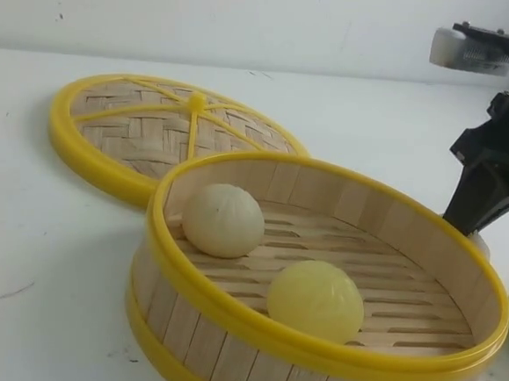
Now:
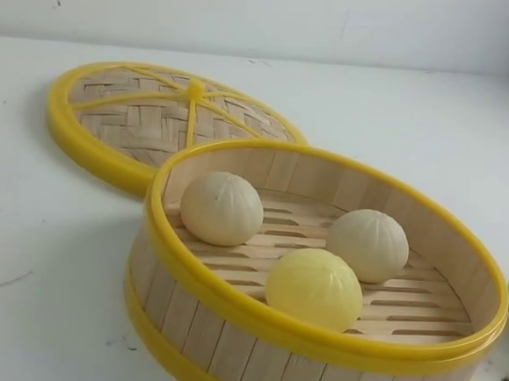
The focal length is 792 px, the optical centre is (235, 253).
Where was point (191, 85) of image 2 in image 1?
[192, 97]
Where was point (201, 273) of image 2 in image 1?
[203, 285]
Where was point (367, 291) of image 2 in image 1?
[368, 303]
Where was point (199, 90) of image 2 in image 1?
[201, 102]
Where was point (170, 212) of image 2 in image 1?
[171, 224]
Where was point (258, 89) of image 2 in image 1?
[259, 101]
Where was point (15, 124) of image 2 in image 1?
[17, 136]
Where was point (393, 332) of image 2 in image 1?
[394, 344]
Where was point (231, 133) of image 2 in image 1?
[233, 145]
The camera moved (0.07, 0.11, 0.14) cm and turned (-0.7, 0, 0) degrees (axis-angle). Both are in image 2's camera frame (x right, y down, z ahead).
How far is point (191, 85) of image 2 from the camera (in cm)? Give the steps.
In image 1: (192, 97)
Lens distortion: small
Corrected for the turn = (192, 97) rotated by (0.7, 0, 0) degrees = (192, 87)
Parallax in y = 87 − 85 = 2 px, too small to triangulate
Depth ≈ 65.0 cm
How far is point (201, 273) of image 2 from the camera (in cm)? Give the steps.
In image 1: (203, 285)
Lens distortion: small
Corrected for the turn = (203, 285) rotated by (0.7, 0, 0) degrees = (203, 275)
Parallax in x = 203 − 201 = 2 px, too small to triangulate
Depth ≈ 39.7 cm
